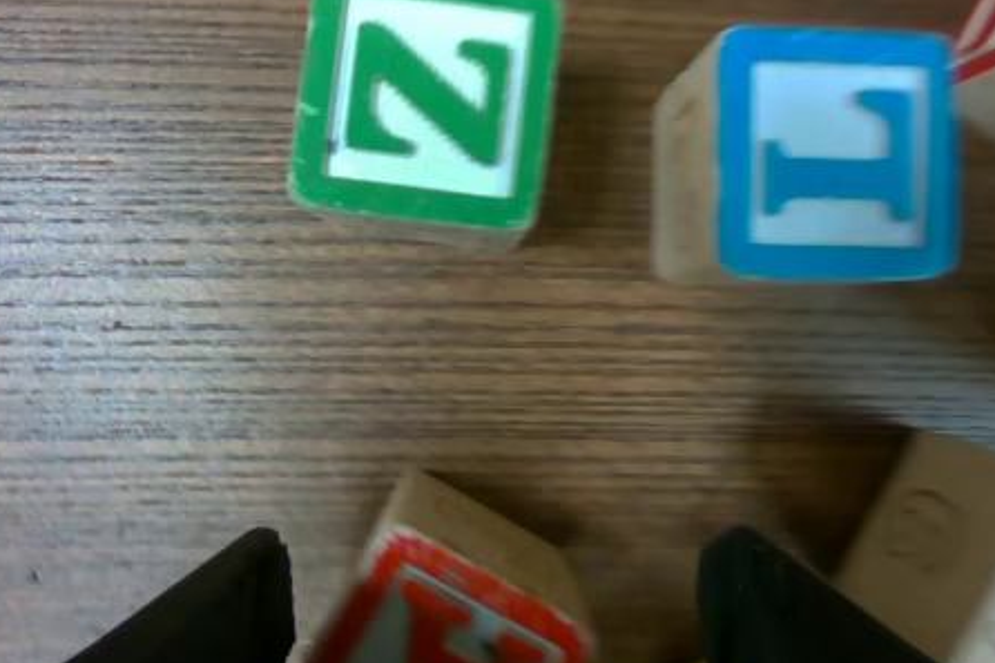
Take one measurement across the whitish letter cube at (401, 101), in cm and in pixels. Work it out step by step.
Real size ≈ 3.0 cm
Endpoints: (301, 90), (549, 119)
Size in pixels = √((549 - 301)² + (119 - 90)²) = 250 px
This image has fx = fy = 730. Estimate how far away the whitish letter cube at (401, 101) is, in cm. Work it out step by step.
Distance = focal length · real size / size in pixels = 730 · 3.0 / 250 = 8.8 cm
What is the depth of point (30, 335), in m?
0.117
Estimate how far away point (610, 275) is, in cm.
12.0
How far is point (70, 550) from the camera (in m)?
0.117
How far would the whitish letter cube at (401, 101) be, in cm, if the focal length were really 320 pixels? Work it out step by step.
Distance = focal length · real size / size in pixels = 320 · 3.0 / 250 = 3.8 cm
